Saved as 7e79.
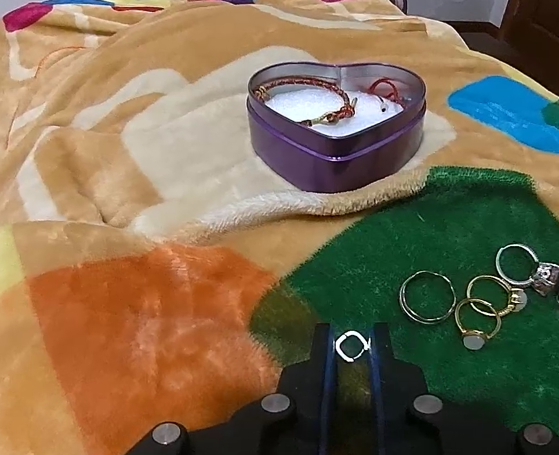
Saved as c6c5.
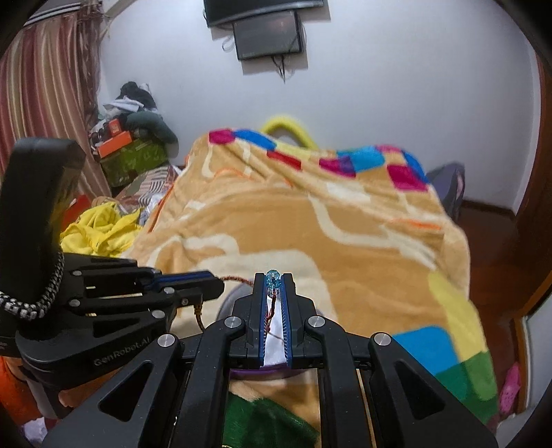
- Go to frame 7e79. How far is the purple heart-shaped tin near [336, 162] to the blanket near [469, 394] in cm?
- The actual distance between the purple heart-shaped tin near [336, 162] and the blanket near [469, 394] is close to 10.7 centimeters.
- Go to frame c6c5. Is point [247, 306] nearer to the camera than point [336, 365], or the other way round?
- Of point [336, 365] and point [247, 306], the lower depth value goes to point [336, 365].
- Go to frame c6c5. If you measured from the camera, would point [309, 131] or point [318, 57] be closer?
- Of point [318, 57] and point [309, 131], the one nearer the lens is point [318, 57].
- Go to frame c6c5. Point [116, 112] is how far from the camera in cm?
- Measured from the camera, point [116, 112] is 116.5 centimeters away.
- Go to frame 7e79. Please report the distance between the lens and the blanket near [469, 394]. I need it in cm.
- The depth of the blanket near [469, 394] is 9.8 centimeters.
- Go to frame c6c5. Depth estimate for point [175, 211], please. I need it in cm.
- The camera sees point [175, 211] at a depth of 51.7 centimeters.
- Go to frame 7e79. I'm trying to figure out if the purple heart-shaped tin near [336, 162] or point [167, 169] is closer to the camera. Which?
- Comparing the purple heart-shaped tin near [336, 162] with point [167, 169], the nearer to the camera is the purple heart-shaped tin near [336, 162].
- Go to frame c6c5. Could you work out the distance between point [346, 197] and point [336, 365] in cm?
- The Euclidean distance from point [346, 197] to point [336, 365] measures 48.1 centimeters.
